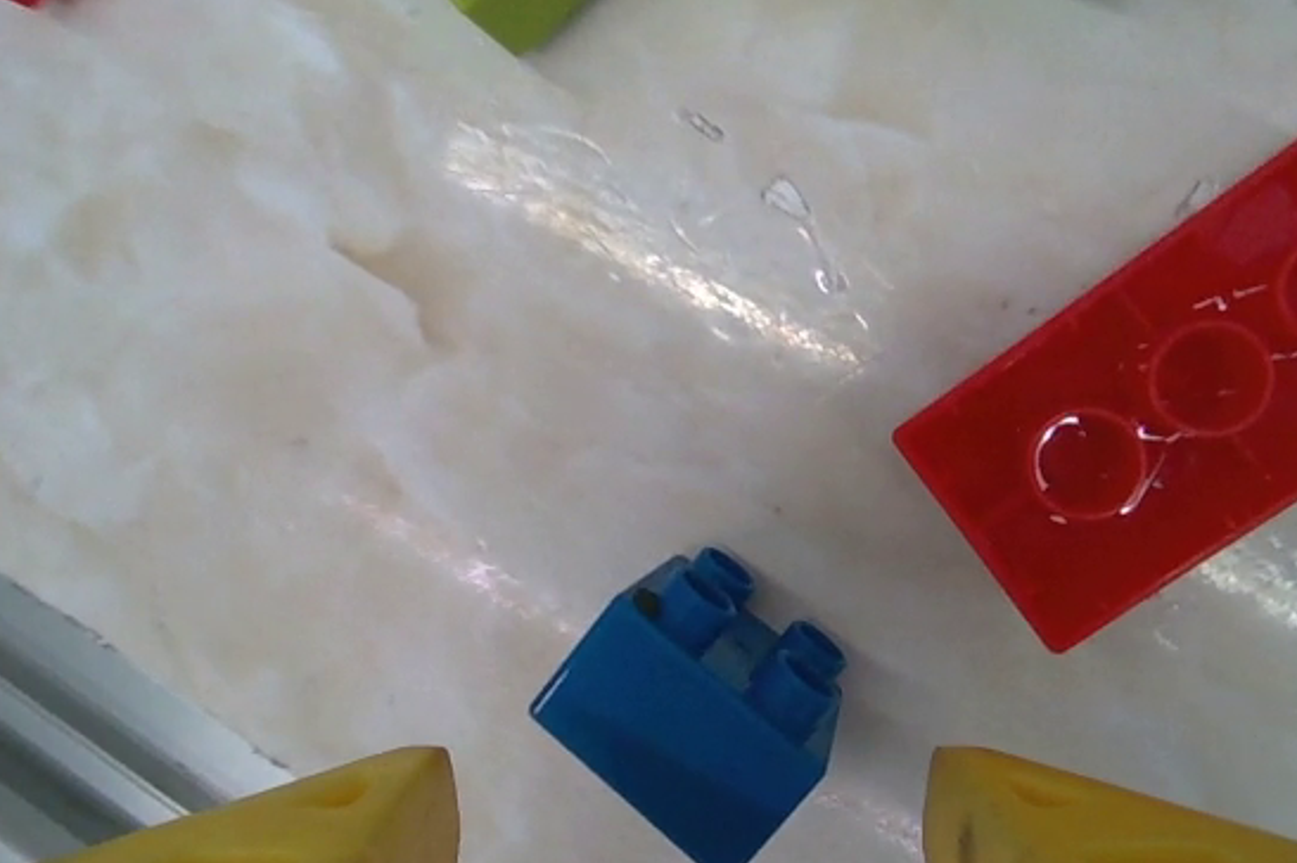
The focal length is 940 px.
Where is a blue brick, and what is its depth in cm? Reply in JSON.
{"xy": [703, 710], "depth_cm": 10.8}
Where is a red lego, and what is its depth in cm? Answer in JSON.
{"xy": [1262, 349], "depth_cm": 10.0}
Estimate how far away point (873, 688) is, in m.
0.134
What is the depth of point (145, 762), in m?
0.162
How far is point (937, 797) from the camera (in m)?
0.089
